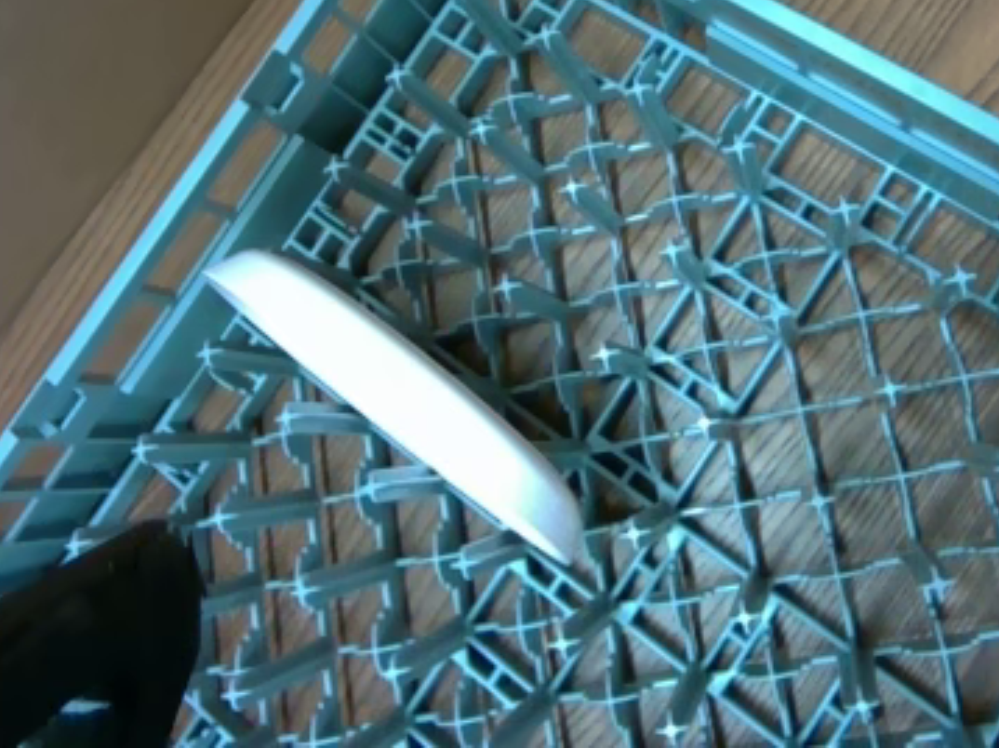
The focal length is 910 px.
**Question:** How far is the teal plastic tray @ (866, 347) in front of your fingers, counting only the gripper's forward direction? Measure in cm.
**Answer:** approx. 30.7 cm

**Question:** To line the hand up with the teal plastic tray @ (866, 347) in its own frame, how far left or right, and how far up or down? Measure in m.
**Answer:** right by 0.117 m, down by 0.157 m

